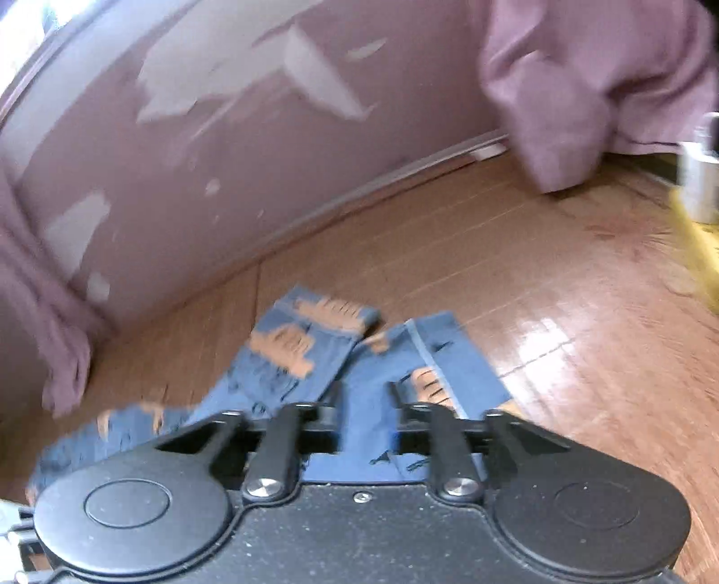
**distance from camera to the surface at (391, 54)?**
41.7 centimeters.

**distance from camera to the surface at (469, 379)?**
21.3 centimeters.

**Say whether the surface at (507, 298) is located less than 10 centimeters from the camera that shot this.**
No.

